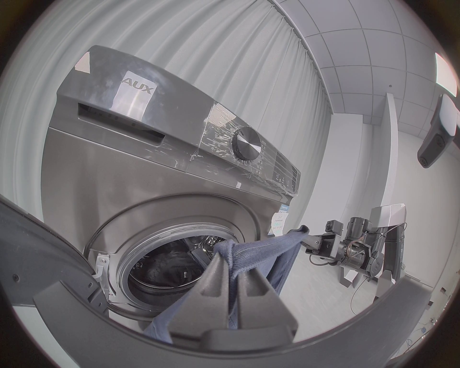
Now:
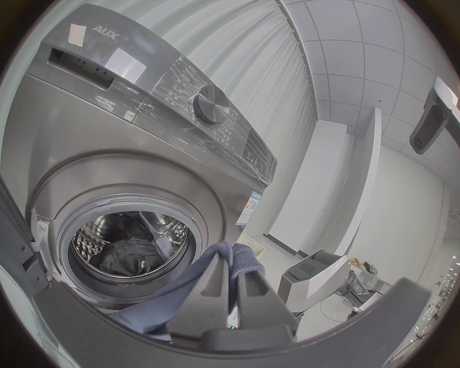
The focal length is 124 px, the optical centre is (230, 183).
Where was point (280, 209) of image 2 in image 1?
[304, 209]
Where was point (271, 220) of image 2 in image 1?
[296, 221]
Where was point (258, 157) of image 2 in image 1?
[285, 175]
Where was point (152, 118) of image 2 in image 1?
[202, 165]
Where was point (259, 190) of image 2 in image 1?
[287, 202]
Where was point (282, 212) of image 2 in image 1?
[306, 213]
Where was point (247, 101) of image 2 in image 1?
[262, 109]
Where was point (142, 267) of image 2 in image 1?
[184, 277]
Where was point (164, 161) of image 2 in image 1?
[212, 195]
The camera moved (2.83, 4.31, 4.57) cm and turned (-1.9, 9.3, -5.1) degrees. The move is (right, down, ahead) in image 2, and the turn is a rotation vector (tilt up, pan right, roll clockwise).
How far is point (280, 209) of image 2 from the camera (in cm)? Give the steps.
Same point in image 1: (304, 209)
Lens distortion: too large to triangulate
Depth by eye ≈ 234.7 cm
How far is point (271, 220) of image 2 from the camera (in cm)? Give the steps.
Same point in image 1: (296, 221)
Lens distortion: too large to triangulate
Depth by eye ≈ 224.3 cm
